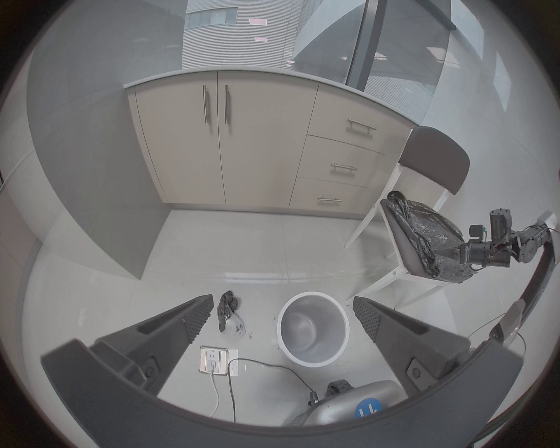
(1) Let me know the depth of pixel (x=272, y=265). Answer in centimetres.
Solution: approximately 77.6 centimetres
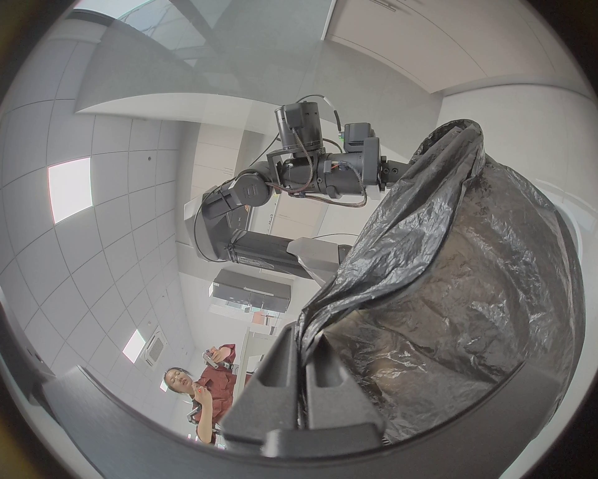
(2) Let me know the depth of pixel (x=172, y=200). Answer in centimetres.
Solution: approximately 254.5 centimetres
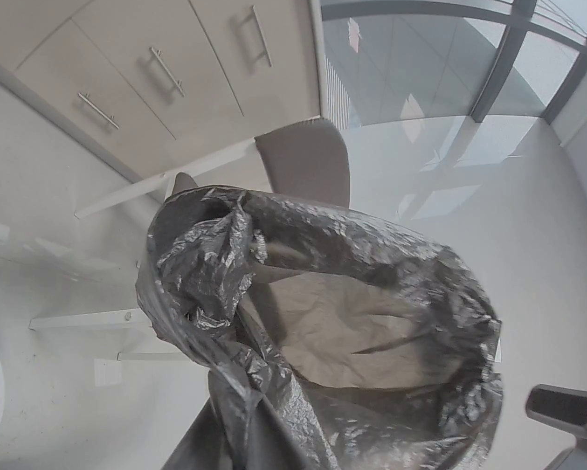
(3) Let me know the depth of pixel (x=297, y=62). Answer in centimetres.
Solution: approximately 53.1 centimetres
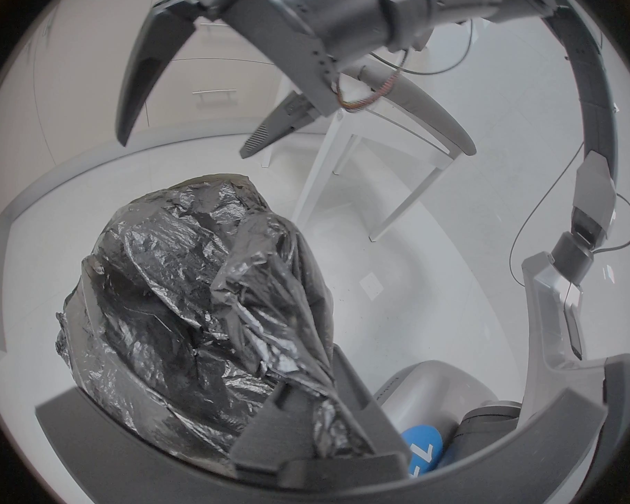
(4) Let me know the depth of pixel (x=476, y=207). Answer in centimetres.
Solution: approximately 76.6 centimetres
